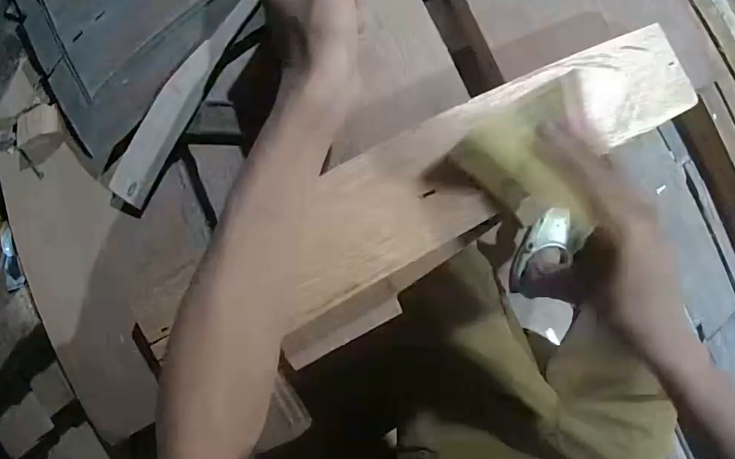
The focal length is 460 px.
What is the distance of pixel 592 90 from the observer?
0.295 meters

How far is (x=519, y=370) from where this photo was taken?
0.474 metres

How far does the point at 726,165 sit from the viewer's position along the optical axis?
0.895m

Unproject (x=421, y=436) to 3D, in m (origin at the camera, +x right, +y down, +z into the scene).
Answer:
(0.049, 0.213, 0.440)

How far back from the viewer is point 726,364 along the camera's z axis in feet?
3.248

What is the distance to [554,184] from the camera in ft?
0.874

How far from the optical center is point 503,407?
0.442m

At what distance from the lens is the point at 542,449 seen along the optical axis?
0.408 meters

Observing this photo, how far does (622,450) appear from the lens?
40.0 centimetres

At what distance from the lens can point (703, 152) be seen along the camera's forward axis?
93.5 cm
